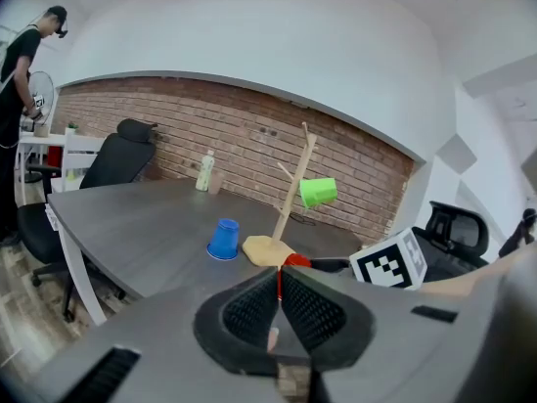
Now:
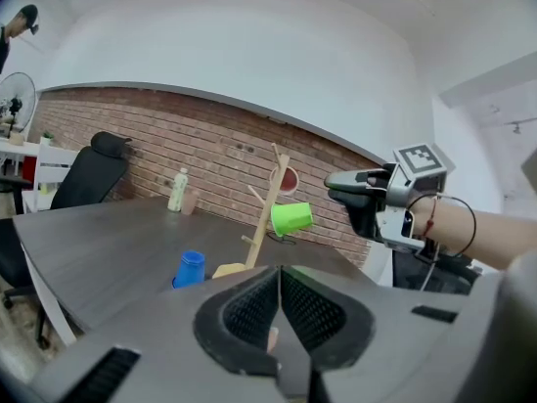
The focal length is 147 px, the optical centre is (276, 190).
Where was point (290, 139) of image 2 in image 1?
[313, 123]
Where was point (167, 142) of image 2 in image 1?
[193, 127]
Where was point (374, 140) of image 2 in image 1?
[396, 126]
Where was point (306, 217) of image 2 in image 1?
[332, 190]
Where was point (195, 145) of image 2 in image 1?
[220, 129]
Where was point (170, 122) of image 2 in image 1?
[195, 108]
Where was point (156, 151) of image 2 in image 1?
[182, 135]
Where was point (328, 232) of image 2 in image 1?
[347, 216]
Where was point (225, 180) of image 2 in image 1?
[249, 162]
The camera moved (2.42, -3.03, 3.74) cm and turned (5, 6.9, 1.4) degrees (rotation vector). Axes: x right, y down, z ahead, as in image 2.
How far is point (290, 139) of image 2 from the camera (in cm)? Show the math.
In image 1: (313, 123)
Lens distortion: small
With the camera's turn undone = (313, 123) rotated by (-5, -6.9, -1.4) degrees = (292, 139)
Disparity in x = 292 - 290 = 2 px, too small to triangulate
Depth ≈ 90.9 cm
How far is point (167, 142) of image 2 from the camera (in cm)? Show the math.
In image 1: (193, 127)
Lens distortion: too large to triangulate
Depth ≈ 82.3 cm
